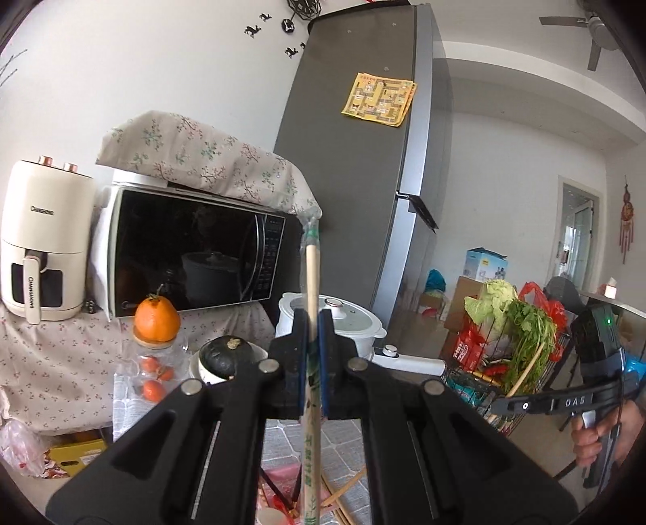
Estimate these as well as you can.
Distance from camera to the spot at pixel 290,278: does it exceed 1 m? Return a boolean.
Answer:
false
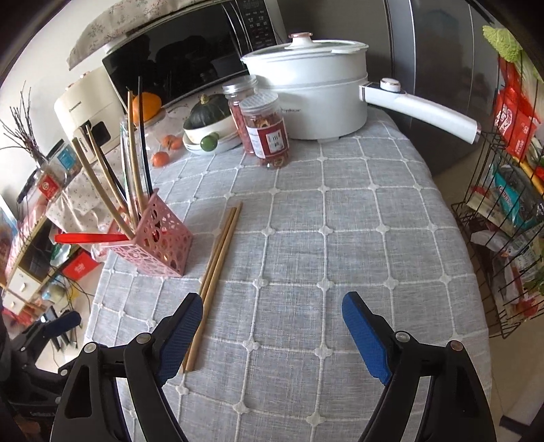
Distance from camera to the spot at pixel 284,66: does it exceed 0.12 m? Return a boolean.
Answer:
true
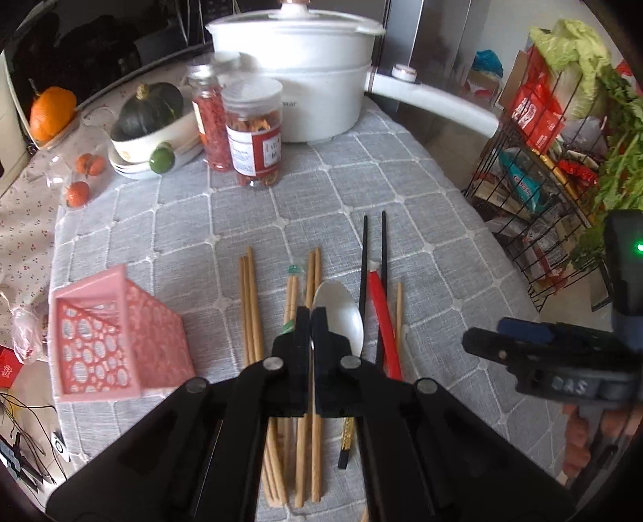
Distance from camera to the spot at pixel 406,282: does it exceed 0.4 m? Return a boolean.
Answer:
false
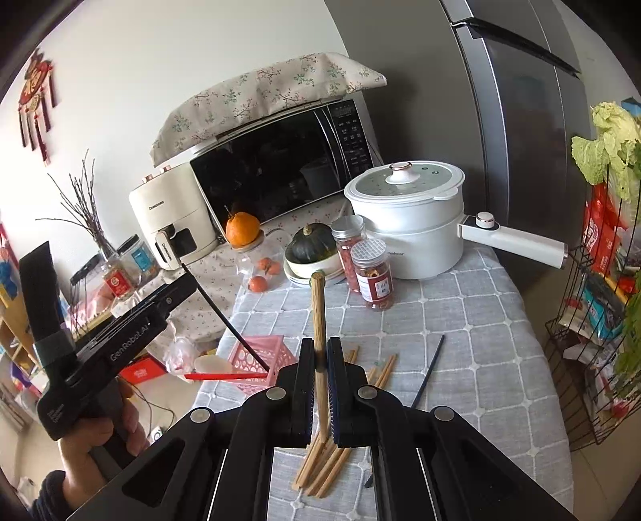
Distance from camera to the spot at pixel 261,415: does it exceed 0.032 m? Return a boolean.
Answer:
true
